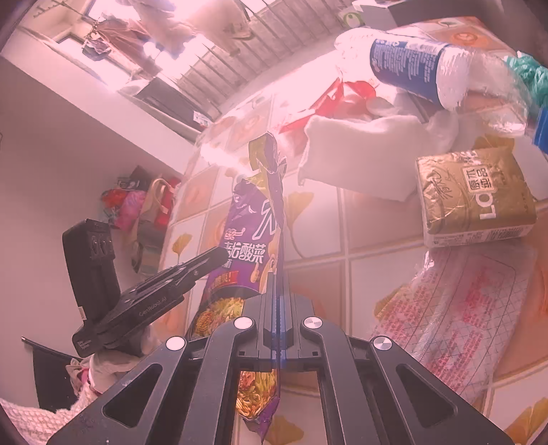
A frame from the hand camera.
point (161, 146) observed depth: 1214 mm.
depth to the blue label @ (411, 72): 122 mm.
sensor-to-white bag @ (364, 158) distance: 138 mm.
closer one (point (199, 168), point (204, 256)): Point (204, 256).
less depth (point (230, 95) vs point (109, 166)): Point (109, 166).
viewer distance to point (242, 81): 2029 mm.
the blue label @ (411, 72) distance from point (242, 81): 2417 mm.
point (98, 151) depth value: 1007 mm.
